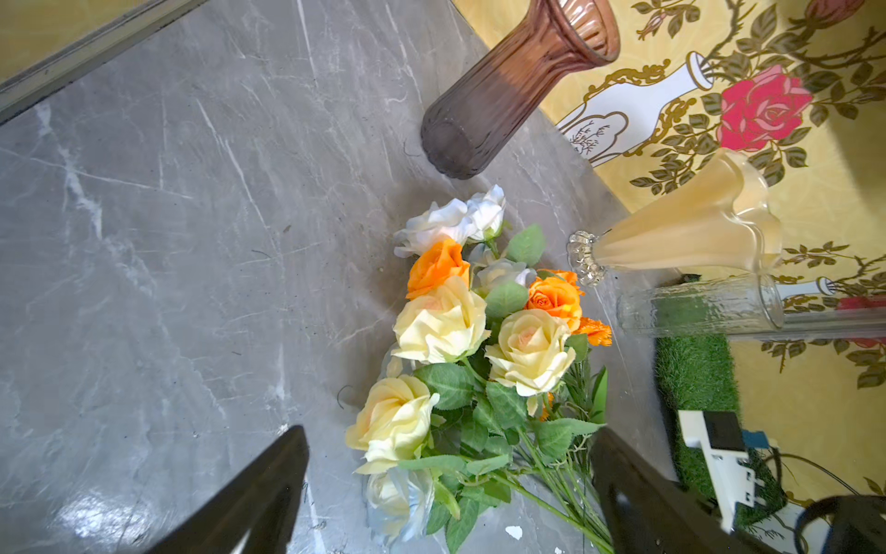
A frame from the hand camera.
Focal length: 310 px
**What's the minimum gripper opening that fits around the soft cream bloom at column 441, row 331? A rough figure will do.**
6 cm

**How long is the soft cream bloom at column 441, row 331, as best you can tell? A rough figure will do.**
9 cm

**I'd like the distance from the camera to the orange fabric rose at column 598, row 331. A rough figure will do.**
36 cm

